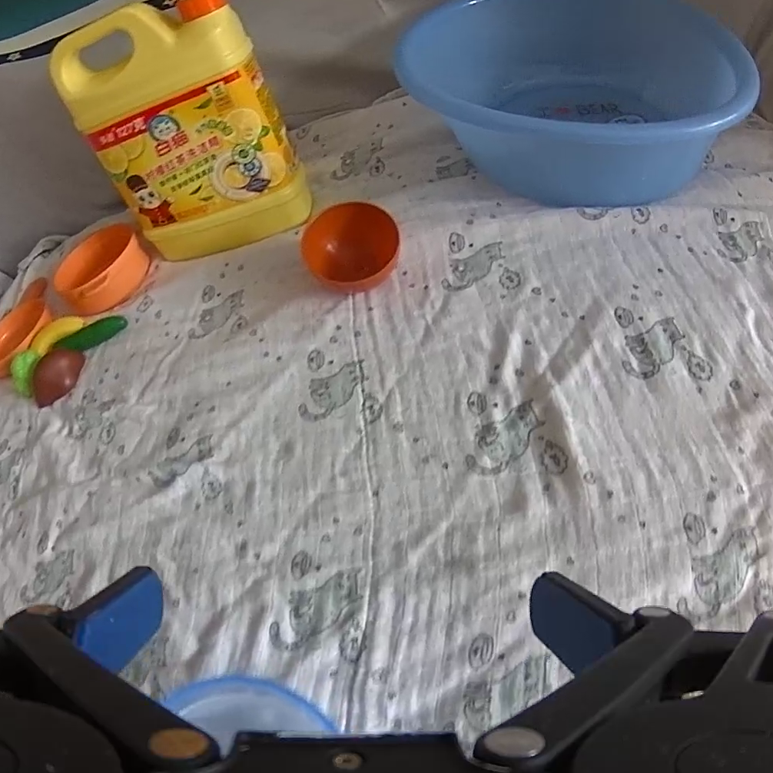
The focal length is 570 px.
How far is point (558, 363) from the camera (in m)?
0.296
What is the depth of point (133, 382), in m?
0.397
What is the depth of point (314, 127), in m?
0.471
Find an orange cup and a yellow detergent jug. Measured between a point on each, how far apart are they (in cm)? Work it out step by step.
Orange cup: pixel (350, 248), depth ≈ 38.0 cm
Yellow detergent jug: pixel (184, 123), depth ≈ 35.7 cm
Offset in the image plane ≈ 15.5 cm
Depth offset = 38.0 - 35.7 = 2.3 cm
Total distance = √(offset in the image plane² + depth offset²) = √(15.5² + 2.3²) = 15.7 cm
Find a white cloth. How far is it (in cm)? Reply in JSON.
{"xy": [678, 404], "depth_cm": 26.0}
